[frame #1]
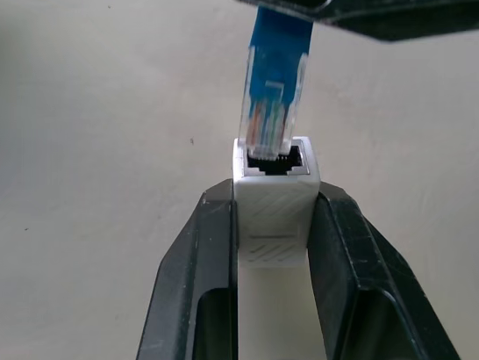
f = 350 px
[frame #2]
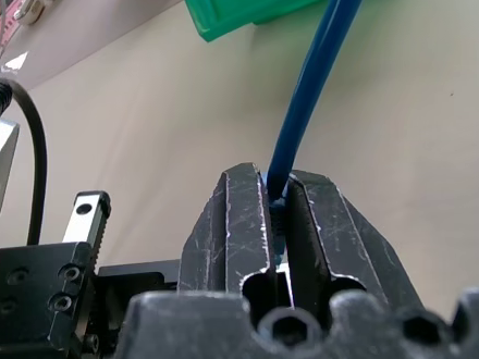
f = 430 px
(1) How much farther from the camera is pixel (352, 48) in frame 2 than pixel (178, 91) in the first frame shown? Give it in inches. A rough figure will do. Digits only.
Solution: 3
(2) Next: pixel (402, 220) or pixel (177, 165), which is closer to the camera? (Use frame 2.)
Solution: pixel (402, 220)
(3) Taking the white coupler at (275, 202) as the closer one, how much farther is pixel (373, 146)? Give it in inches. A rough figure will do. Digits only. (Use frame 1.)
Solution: 2
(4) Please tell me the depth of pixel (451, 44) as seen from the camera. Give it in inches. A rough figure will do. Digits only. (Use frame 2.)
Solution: 6
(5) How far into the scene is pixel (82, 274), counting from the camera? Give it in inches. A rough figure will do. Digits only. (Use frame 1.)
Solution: 4
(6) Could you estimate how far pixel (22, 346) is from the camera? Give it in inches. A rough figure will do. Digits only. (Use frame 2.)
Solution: 4
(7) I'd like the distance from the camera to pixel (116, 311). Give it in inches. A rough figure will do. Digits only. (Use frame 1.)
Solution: 4
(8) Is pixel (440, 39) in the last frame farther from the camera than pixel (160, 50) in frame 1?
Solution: yep
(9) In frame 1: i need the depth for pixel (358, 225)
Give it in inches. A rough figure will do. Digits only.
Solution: 3
